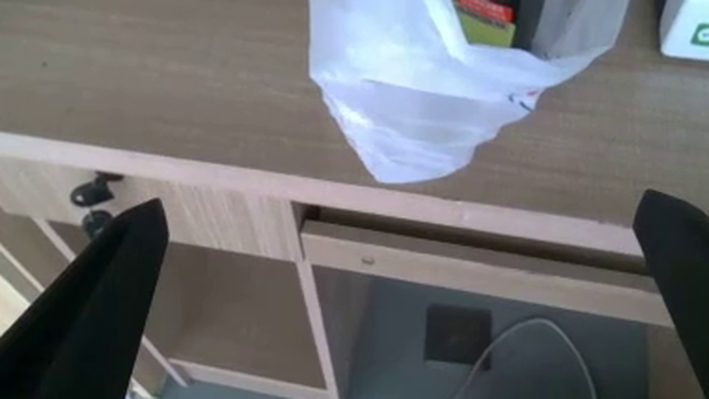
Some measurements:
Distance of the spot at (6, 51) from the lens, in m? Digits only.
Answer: 0.47
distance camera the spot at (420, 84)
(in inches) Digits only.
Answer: 13
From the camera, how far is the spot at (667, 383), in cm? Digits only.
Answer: 94
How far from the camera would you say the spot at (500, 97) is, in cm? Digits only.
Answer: 35
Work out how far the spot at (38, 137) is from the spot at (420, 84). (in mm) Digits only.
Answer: 274
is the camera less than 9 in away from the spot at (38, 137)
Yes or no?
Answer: No.
